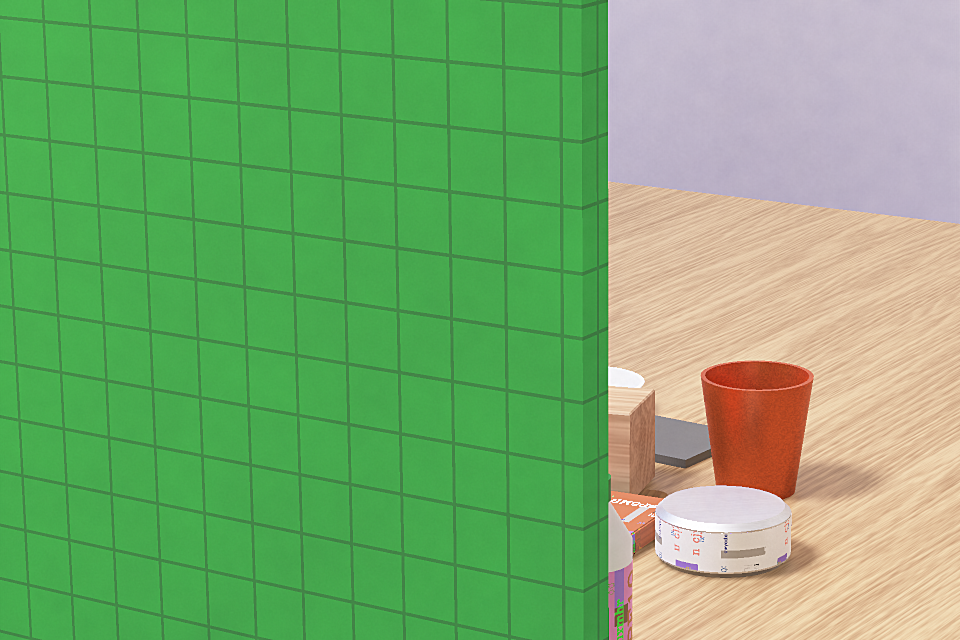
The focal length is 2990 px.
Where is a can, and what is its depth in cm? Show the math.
Pixel: (723, 531)
Opposite edges: (655, 532), (790, 532)
Size in pixels = 790 - 655 = 135 px
True size ≈ 8.4 cm
Depth = focal length * true size / size in pixels = 2990 * 8.4 / 135 = 186.0 cm
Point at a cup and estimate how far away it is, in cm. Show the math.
Pixel: (757, 423)
Opposite edges: (707, 418), (803, 434)
Size in pixels = sqrt((803 - 707)^2 + (434 - 418)^2) = 97 px
True size ≈ 6.5 cm
Depth = focal length * true size / size in pixels = 2990 * 6.5 / 97 = 200.4 cm
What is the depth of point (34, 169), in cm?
132.9
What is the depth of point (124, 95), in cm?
129.1
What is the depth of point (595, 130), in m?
1.176
